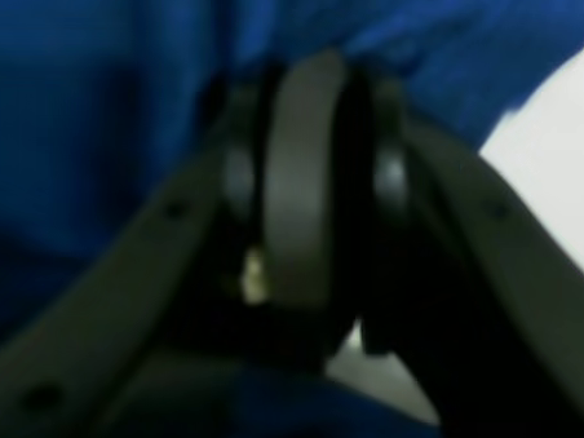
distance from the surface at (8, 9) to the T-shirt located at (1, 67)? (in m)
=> approx. 0.010 metres
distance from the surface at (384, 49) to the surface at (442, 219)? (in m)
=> approx. 0.050 metres
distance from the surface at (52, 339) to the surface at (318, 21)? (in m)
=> approx. 0.076 metres
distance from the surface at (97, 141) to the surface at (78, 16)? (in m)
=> approx. 0.022 metres
